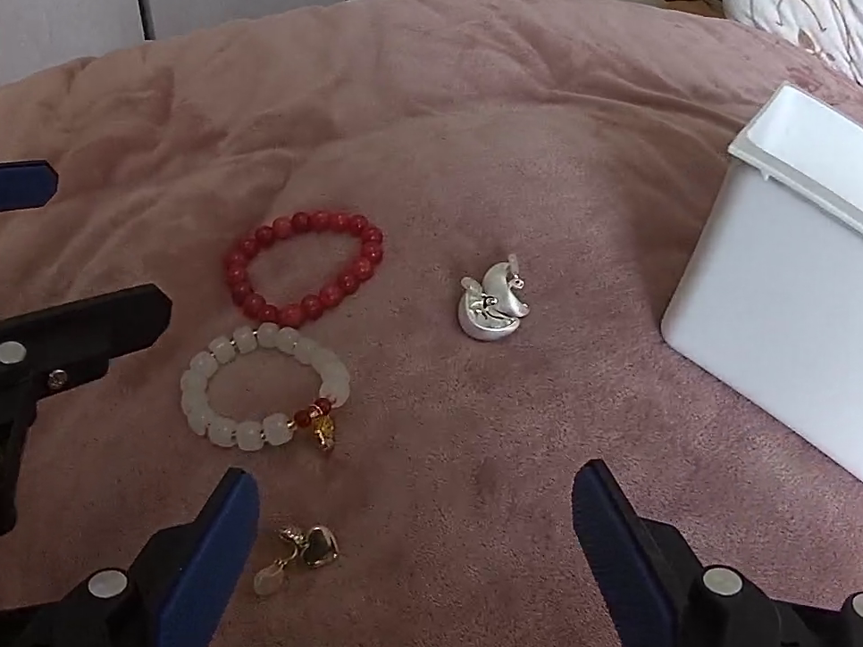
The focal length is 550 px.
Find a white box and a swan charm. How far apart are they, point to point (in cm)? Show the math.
White box: pixel (843, 292), depth: about 14.8 cm
Swan charm: pixel (490, 311), depth: about 22.5 cm
Gap across the image: about 11.8 cm
Depth gap = 22.5 - 14.8 = 7.7 cm
Straight-line distance = sqrt(gap across the image^2 + depth gap^2) = sqrt(11.8^2 + 7.7^2) = 14.1 cm
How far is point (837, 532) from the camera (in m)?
0.160
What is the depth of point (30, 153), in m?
0.281
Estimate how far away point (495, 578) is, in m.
0.156
